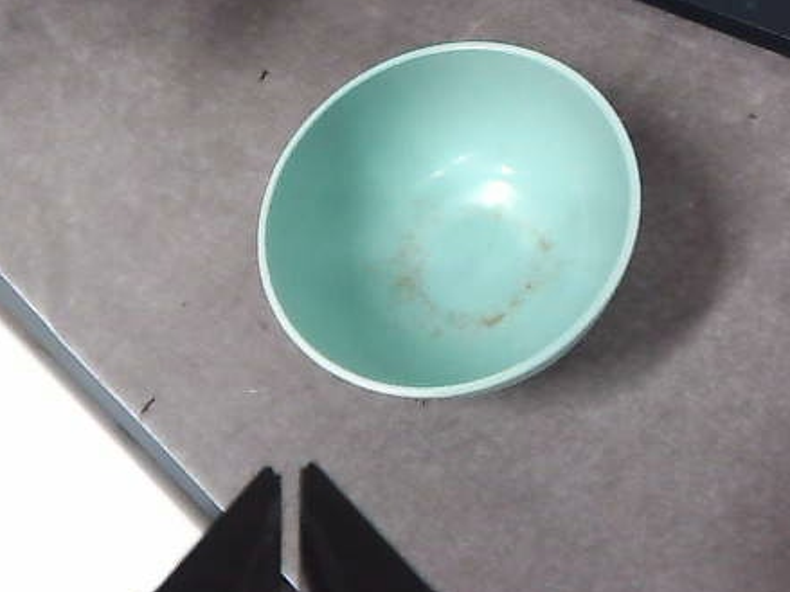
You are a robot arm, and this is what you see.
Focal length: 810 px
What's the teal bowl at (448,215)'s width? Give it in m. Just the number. 0.122
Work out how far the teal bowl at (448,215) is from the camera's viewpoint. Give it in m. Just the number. 0.310
